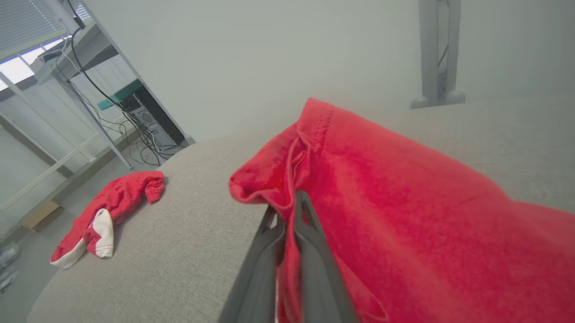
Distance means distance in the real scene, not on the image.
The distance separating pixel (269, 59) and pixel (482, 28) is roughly 48 cm.
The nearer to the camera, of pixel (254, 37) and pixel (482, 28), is pixel (482, 28).
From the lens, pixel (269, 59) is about 62 cm away.
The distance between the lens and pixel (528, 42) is 39 cm.
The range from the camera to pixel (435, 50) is 46 cm.
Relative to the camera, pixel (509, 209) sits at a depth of 13 cm.
